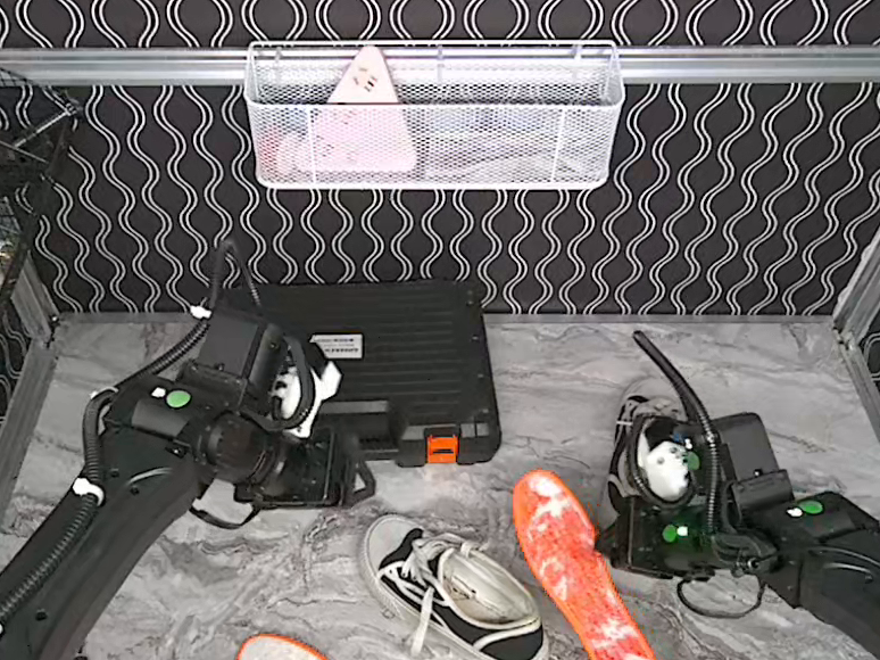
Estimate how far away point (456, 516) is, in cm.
102.9
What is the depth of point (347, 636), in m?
0.93
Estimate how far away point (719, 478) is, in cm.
68.4
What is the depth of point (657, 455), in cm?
80.0
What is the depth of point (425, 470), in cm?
106.5
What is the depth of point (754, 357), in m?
1.19
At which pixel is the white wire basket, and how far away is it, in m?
(376, 114), 0.942 m
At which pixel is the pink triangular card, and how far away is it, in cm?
(382, 140), 88.9 cm
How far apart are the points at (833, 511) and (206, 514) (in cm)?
46.4
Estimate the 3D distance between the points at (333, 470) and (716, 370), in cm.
68.8
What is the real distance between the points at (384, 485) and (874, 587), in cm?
59.6
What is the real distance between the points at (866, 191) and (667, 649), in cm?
65.3
